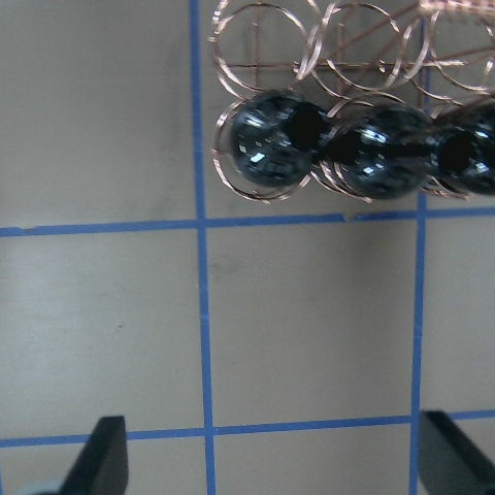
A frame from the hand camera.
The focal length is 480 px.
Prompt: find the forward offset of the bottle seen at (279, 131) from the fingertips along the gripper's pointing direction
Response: 178 mm.

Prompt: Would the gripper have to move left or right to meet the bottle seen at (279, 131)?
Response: Right.

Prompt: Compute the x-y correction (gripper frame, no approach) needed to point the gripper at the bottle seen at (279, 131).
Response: Right by 19 mm, then up by 117 mm.

